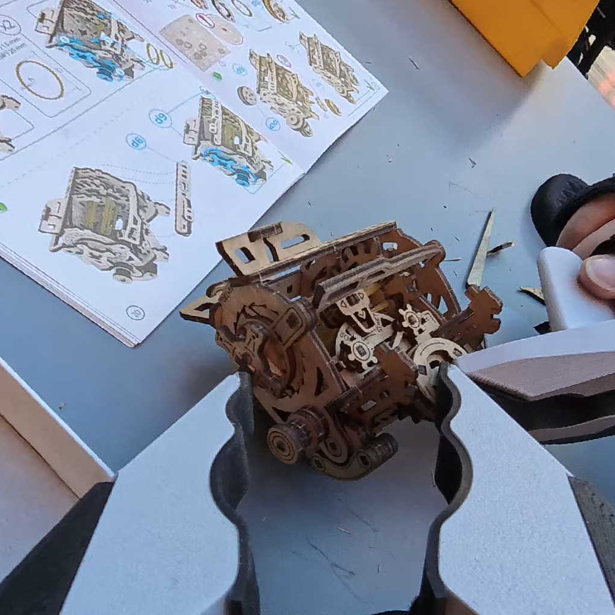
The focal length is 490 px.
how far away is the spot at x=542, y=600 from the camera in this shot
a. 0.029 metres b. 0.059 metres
b
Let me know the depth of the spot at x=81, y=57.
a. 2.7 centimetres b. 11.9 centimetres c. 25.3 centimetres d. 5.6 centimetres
c
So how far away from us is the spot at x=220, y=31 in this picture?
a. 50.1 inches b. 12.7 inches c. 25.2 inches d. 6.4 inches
b
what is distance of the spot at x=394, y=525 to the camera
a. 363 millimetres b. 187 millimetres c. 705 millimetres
b
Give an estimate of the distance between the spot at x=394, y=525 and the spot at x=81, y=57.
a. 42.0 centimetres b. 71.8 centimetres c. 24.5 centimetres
c
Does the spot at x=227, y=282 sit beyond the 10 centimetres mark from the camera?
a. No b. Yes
b
